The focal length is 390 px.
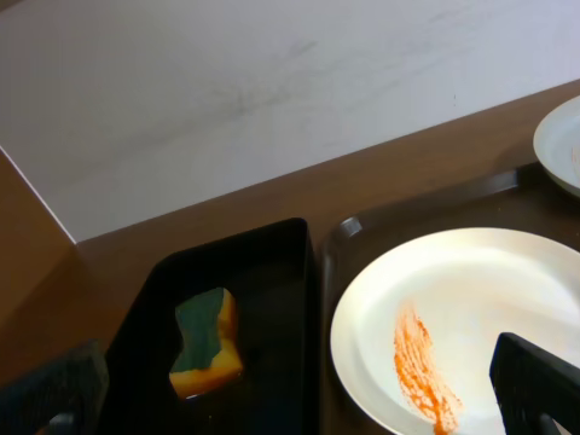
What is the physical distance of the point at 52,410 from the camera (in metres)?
0.075

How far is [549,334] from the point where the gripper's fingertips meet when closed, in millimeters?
227

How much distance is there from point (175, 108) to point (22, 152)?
0.282 meters

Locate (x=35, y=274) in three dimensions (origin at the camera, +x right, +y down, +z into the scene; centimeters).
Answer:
(-41.3, 9.3, 64.5)

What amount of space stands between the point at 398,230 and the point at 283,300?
13.6 centimetres

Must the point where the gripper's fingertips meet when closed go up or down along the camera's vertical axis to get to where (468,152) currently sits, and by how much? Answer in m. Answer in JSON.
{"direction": "up", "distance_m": 0.114}

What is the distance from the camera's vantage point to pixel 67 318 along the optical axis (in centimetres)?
51.4

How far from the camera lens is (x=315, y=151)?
618 millimetres

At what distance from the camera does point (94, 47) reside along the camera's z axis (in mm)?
563

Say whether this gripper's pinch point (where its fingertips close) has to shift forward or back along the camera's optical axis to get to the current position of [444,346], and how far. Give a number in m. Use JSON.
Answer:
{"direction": "forward", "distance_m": 0.173}

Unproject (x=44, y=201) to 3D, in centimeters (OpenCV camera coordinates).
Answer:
(-43.4, -2.9, 70.3)

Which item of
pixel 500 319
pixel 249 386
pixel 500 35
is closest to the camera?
pixel 500 319

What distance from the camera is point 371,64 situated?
54.4 centimetres

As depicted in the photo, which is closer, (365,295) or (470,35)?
(365,295)

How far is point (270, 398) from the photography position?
28.8cm

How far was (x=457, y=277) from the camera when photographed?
1.028 feet

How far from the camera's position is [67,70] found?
0.583m

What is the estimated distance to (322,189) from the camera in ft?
1.786

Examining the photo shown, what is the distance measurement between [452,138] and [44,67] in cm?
59.6

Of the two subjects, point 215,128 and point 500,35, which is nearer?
point 500,35

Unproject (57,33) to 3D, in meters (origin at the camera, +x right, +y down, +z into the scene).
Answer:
(-0.327, -0.260, 0.558)

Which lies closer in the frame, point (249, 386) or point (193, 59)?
point (249, 386)

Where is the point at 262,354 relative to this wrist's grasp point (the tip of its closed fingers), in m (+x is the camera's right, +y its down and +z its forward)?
(-0.024, 0.080, 0.231)

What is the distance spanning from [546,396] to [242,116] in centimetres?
57.1

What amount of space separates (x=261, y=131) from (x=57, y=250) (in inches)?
16.68

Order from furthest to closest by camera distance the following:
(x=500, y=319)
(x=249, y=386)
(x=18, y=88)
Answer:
(x=18, y=88), (x=249, y=386), (x=500, y=319)

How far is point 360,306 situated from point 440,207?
157 millimetres
